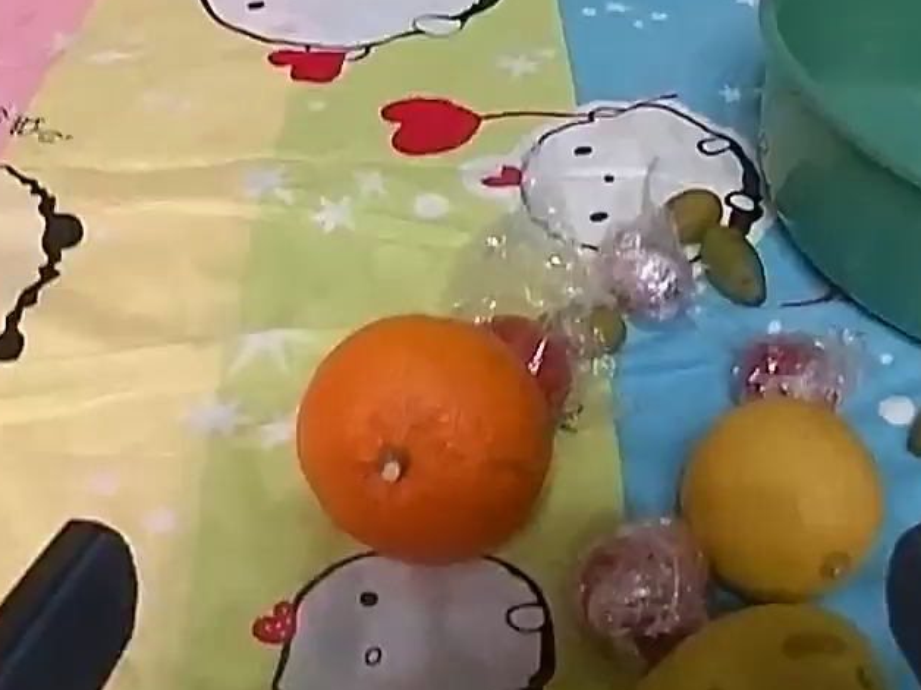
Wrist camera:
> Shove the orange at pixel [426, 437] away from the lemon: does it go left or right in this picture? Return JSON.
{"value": "left"}
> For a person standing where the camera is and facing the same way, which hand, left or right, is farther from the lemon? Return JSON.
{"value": "left"}
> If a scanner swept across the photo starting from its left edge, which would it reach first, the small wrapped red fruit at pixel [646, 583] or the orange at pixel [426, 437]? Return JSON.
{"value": "the orange"}
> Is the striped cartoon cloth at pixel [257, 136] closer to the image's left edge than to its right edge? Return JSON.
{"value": "yes"}
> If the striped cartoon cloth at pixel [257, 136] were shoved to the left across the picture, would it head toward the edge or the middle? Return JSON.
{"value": "the edge"}
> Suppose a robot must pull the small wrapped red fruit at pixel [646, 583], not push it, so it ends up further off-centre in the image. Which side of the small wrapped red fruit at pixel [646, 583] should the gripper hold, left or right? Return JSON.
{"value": "right"}
